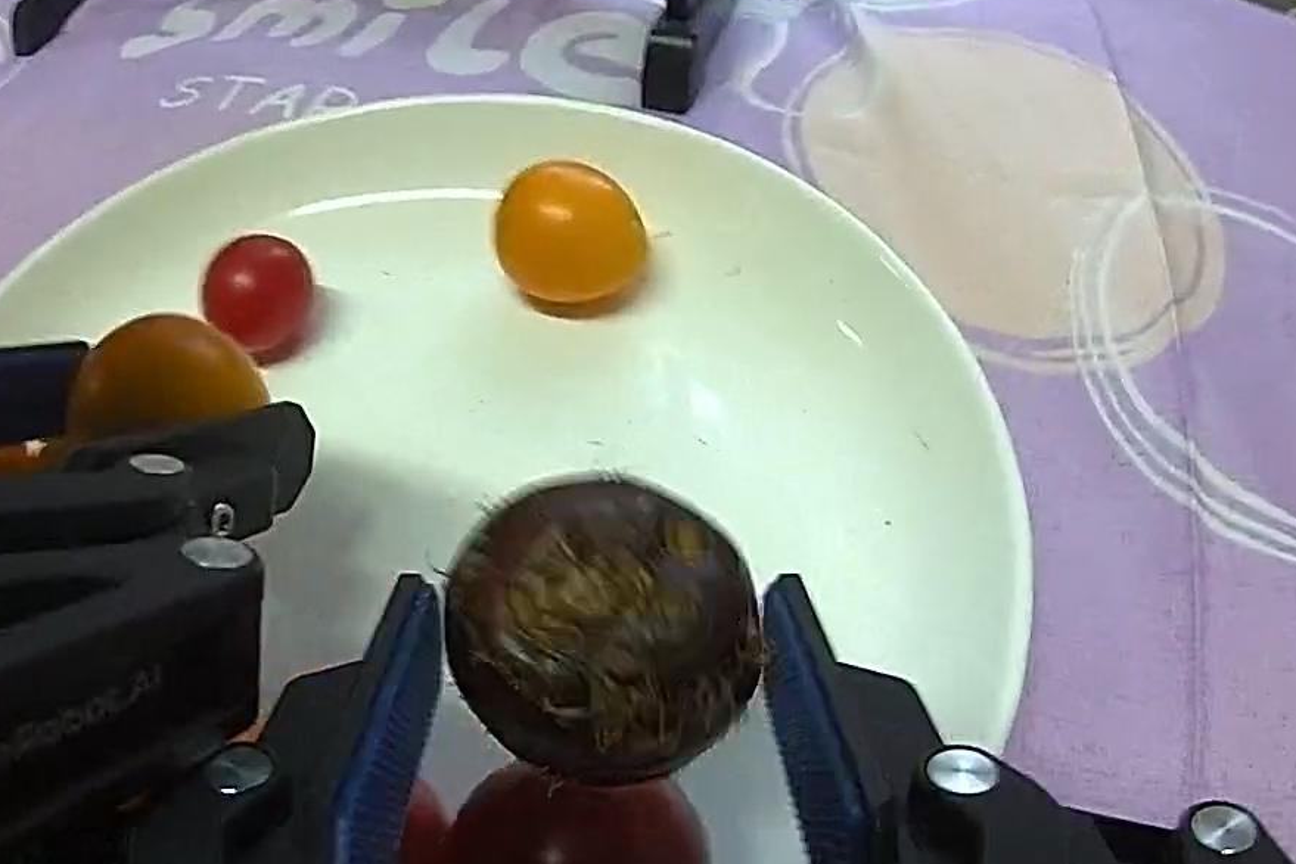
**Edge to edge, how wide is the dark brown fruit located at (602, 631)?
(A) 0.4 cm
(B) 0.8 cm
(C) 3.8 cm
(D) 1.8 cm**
(C) 3.8 cm

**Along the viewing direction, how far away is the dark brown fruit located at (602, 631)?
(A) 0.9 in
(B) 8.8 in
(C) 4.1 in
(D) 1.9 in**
(C) 4.1 in

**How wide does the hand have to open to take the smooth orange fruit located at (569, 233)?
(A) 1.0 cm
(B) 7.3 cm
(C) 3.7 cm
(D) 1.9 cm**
(C) 3.7 cm

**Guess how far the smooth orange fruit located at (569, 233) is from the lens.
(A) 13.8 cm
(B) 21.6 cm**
(B) 21.6 cm

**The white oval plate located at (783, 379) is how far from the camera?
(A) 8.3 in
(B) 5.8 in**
(A) 8.3 in

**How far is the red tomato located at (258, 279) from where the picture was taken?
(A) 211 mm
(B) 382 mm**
(A) 211 mm

